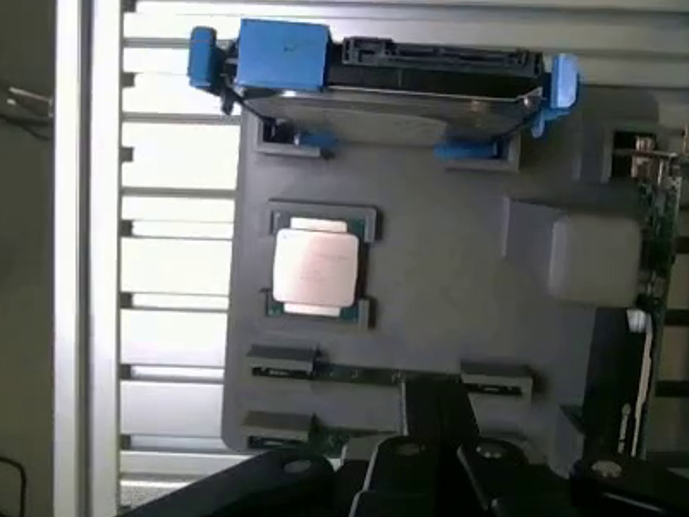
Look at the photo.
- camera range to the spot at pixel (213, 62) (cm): 20.2
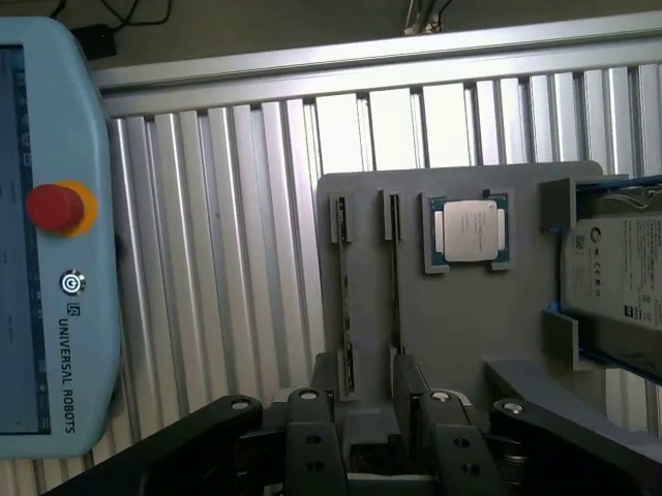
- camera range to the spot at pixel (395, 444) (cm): 26.4
